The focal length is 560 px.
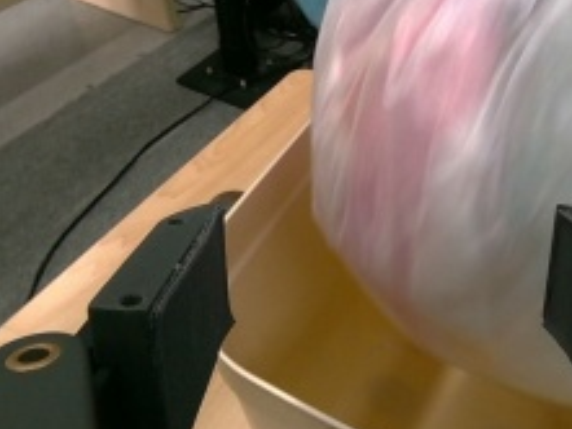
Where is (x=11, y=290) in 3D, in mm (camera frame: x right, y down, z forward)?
(-630, 177, 1361)

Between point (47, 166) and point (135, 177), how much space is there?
0.869 feet

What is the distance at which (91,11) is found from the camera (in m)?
2.227

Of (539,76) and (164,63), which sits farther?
(164,63)

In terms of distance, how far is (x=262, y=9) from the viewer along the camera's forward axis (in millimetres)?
1792

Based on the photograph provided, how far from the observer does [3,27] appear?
217.1 centimetres

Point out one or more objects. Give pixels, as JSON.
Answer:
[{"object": "bag", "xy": [513, 122]}]

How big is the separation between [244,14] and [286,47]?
247 mm

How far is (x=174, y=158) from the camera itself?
1.625m

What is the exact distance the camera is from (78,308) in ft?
1.706

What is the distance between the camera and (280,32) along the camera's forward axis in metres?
1.982

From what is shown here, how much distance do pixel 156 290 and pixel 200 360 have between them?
0.019 meters

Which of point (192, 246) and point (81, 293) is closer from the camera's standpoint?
point (192, 246)

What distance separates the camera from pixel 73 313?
51.7 centimetres

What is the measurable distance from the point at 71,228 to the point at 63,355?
149.7 centimetres

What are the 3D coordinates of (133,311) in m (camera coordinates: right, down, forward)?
(-0.019, 0.012, 0.071)

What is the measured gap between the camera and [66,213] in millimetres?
1514

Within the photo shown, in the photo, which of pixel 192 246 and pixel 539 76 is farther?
pixel 539 76
